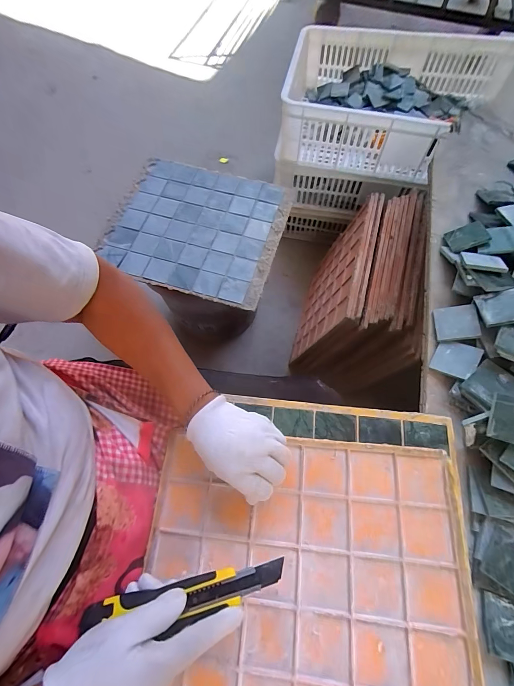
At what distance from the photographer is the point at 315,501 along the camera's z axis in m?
0.347

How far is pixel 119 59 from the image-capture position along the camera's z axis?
1156 millimetres

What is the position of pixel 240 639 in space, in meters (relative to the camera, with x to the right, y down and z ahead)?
(-0.016, 0.288, 0.303)

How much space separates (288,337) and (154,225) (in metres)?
0.486

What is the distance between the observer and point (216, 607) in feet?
0.878

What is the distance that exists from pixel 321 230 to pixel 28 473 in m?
0.993

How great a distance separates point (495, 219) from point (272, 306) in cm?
61.9

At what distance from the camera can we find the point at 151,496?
0.354 m

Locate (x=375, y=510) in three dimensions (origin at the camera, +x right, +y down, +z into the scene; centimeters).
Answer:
(12.9, 18.2, 34.0)

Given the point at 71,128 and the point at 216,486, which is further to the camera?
the point at 71,128

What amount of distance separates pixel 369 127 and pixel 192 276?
1.689 feet

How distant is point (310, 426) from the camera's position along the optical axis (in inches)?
15.42

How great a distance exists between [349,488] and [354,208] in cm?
81.7

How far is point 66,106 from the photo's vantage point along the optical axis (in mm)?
1303

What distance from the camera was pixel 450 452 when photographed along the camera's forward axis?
0.363m

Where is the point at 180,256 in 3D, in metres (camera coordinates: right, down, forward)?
(-0.155, -0.176, 0.633)

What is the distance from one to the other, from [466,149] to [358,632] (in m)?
0.737

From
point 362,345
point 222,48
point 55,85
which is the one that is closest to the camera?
point 362,345

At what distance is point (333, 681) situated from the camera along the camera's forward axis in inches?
11.24

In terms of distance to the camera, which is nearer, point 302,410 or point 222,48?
point 302,410

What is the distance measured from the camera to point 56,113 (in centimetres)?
132.7

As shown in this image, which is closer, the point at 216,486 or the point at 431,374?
the point at 216,486

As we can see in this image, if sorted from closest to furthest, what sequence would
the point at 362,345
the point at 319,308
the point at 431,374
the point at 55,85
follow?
the point at 431,374 < the point at 362,345 < the point at 319,308 < the point at 55,85
